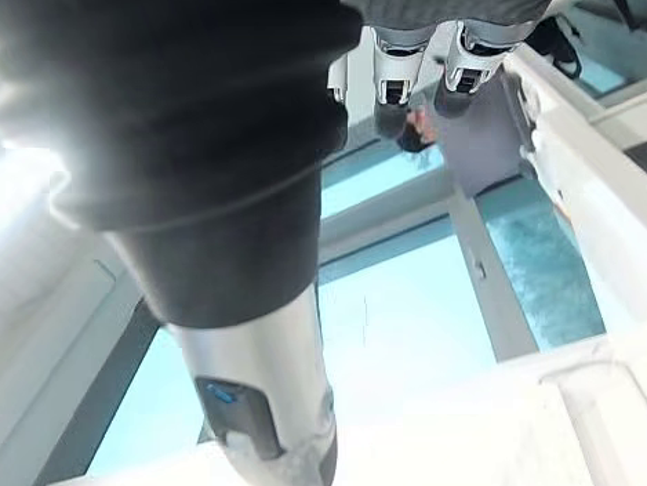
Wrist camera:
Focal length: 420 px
**please estimate depth for point x=526, y=405
a. 174 centimeters b. 47 centimeters c. 337 centimeters d. 90 centimeters**
d

**How much more remote from the camera is point x=573, y=456 than point x=240, y=97?
a. 74 centimeters b. 35 centimeters**
a

**Tell me the distance between the camera and point x=393, y=105.
a. 20 centimeters b. 7 centimeters c. 33 centimeters d. 12 centimeters**
a

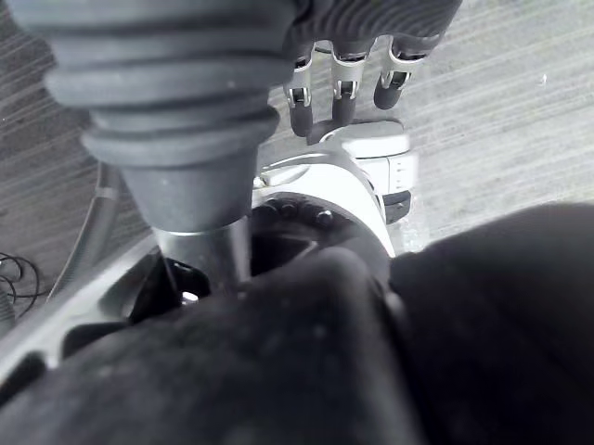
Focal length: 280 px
**please estimate depth for point x=328, y=248
a. 11 centimeters b. 8 centimeters**
b

**How much more remote from the camera is point x=117, y=286 than point x=567, y=293?
a. 1 centimeter b. 6 centimeters c. 11 centimeters d. 3 centimeters**
d

**Tell me the distance between the camera and point x=135, y=61.
a. 4 centimeters b. 2 centimeters c. 3 centimeters**
a

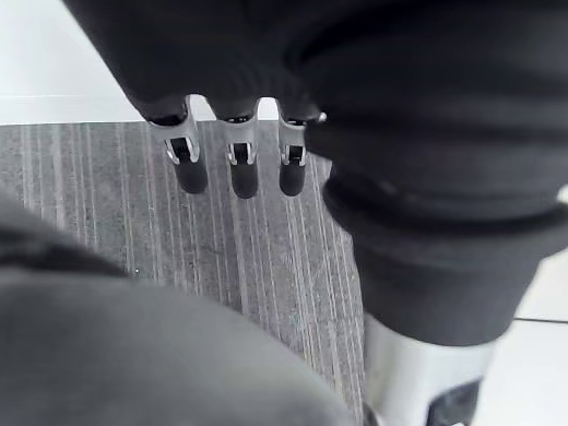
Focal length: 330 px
**please estimate depth for point x=262, y=187
a. 149 centimeters b. 229 centimeters c. 97 centimeters d. 63 centimeters**
d

**How much more remote from the camera is point x=219, y=184 than point x=86, y=64?
a. 10 centimeters b. 17 centimeters c. 30 centimeters**
b

**Tell me the distance between the camera and point x=104, y=225.
a. 107 centimeters b. 58 centimeters**
b

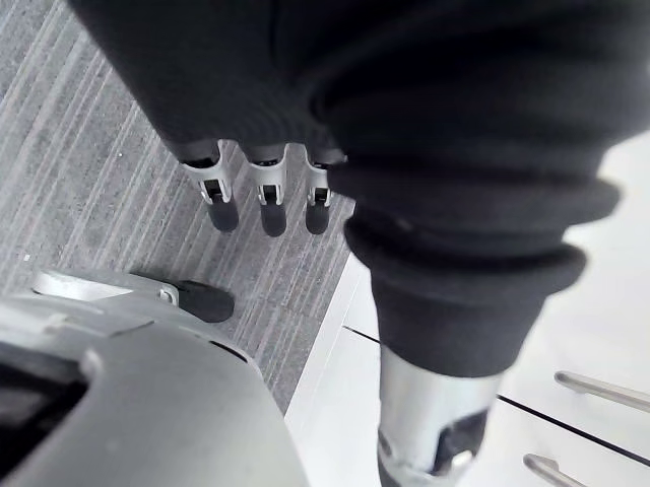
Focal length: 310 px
**please estimate depth for point x=71, y=335
a. 7 centimeters b. 14 centimeters c. 10 centimeters**
b

**Tell me the distance between the camera and point x=625, y=65.
a. 6 centimeters b. 3 centimeters c. 4 centimeters**
c

